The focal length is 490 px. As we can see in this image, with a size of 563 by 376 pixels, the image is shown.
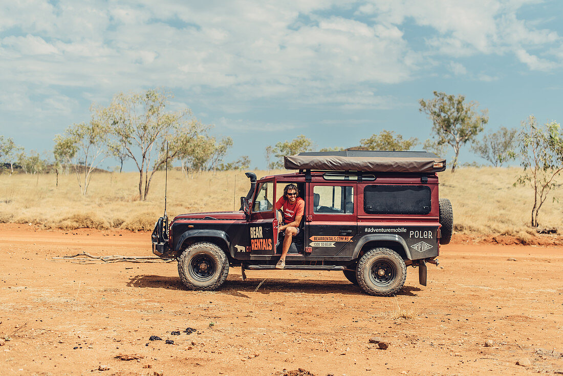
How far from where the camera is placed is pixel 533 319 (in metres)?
7.73

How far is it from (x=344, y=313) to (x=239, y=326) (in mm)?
1918

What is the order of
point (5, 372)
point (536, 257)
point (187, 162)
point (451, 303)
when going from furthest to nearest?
point (187, 162) > point (536, 257) > point (451, 303) > point (5, 372)

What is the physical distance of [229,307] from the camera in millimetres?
8141

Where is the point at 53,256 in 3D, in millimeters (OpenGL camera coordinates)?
(-6452, -1948, -13742)

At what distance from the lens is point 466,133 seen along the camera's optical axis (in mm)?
44375

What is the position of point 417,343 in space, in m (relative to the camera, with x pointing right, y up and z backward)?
(1.77, -2.01, -6.29)

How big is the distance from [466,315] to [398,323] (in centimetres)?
143

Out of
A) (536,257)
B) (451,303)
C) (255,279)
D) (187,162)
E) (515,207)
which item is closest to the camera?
(451,303)

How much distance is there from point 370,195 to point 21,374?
6490 mm

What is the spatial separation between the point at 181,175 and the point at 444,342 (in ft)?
179

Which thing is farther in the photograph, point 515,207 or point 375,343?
point 515,207

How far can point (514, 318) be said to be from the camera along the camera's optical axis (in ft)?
25.5

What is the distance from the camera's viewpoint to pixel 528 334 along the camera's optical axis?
685 centimetres

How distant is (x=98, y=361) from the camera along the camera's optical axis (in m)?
5.27

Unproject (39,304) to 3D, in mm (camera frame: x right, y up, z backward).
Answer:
(-3918, -1883, -7852)

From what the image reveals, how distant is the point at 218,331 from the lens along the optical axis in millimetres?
6594

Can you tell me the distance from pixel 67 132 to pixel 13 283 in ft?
91.9

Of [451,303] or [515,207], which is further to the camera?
[515,207]

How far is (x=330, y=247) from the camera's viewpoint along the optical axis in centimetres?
938

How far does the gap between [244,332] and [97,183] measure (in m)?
49.3

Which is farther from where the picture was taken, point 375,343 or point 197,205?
point 197,205

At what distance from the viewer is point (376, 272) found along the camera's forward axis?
31.6 feet
